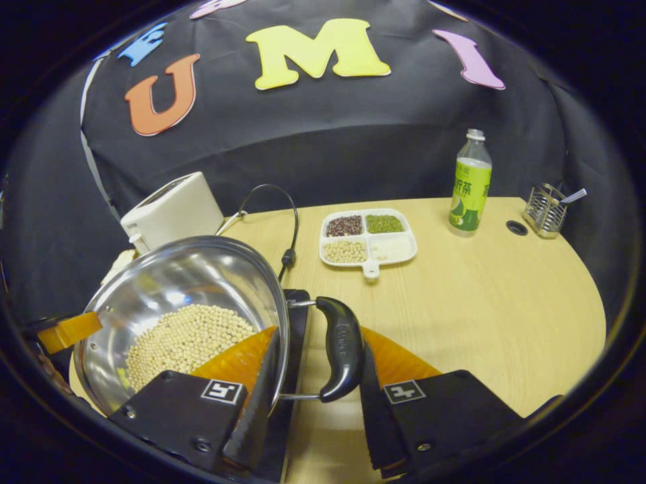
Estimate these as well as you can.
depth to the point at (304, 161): 56.4 centimetres
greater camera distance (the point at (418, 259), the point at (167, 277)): the point at (418, 259)
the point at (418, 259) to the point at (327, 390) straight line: 28.6 centimetres
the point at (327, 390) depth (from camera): 8.4 centimetres
